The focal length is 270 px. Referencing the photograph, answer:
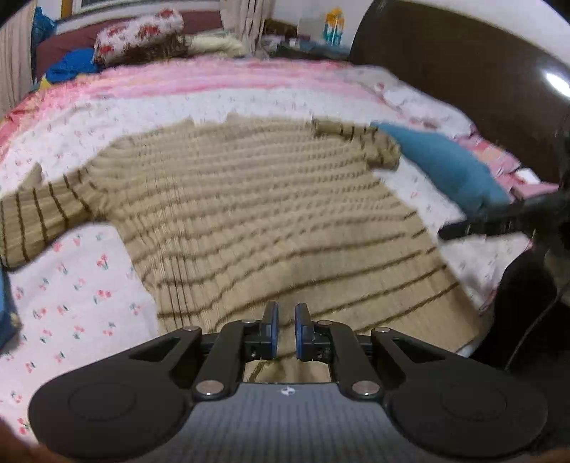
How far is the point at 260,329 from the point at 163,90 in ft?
2.491

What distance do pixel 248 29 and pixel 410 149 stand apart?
2.041 meters

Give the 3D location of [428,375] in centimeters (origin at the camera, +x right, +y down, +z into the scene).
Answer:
(3.9, 3.5, 6.0)

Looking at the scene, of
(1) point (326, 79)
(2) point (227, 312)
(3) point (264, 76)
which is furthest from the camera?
(1) point (326, 79)

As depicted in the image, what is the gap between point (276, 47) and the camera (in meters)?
1.688

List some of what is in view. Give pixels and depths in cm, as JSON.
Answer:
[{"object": "dark headboard", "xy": [463, 71], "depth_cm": 86.5}, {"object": "cherry-print bedsheet", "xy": [71, 292], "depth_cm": 19.2}]

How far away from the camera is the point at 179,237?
249 mm

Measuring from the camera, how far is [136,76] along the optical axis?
0.710 meters

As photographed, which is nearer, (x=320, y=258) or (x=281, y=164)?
(x=320, y=258)

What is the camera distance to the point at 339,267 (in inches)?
10.14

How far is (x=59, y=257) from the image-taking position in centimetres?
20.5

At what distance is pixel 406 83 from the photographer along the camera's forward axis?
1135mm

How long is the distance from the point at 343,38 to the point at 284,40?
0.469 metres

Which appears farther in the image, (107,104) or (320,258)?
(107,104)

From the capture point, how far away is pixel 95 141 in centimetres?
35.9

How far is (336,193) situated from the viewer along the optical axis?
1.150 ft

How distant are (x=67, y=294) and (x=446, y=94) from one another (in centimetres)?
149.8

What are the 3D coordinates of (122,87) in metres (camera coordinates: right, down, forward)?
(-0.522, -0.504, 0.606)
